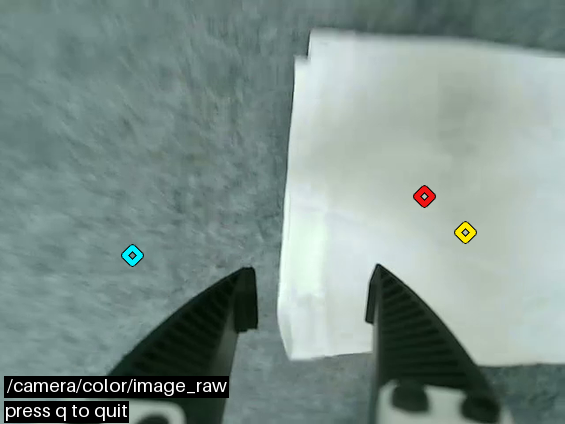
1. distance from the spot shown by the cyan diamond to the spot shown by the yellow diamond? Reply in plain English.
It's about 16.0 centimetres.
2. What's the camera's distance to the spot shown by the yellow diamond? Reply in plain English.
It's roughly 19.0 centimetres from the lens.
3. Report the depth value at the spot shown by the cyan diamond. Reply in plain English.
Roughly 19.2 centimetres from the viewpoint.
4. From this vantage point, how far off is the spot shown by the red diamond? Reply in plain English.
I'd say 18.7 centimetres.
